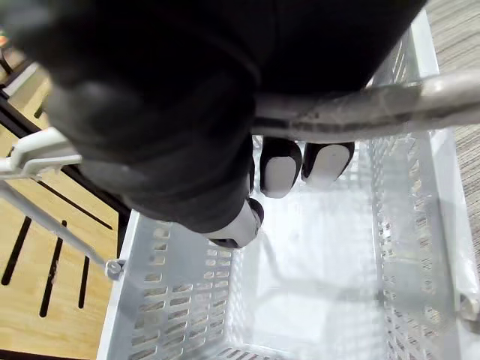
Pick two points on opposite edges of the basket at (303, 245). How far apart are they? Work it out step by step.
Real size ≈ 26.2 cm
Edges: (124, 245), (471, 245)
Apparent size = 471 - 124 = 347 px
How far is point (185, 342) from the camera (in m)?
0.277
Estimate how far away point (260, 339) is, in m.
0.324
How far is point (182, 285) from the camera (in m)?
0.281
